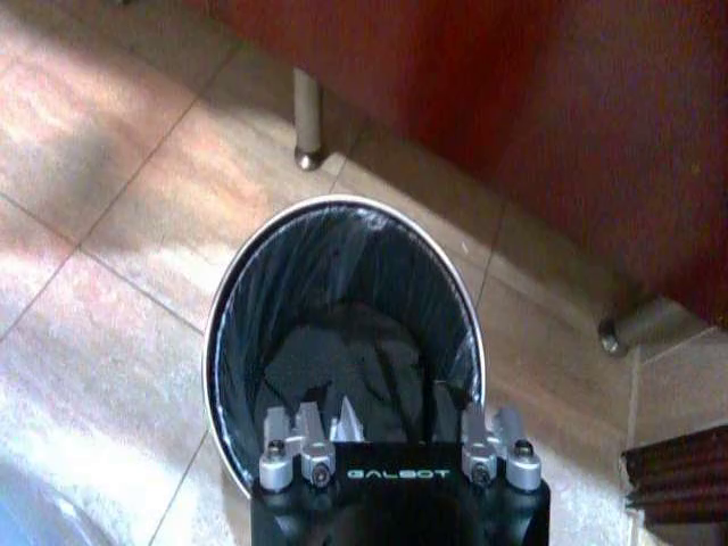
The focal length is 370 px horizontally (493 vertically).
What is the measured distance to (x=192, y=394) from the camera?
0.602 meters

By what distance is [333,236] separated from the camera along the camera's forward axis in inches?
18.16

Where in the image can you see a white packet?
(347,420)

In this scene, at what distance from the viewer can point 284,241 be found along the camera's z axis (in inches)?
17.28

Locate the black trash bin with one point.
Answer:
[262, 342]
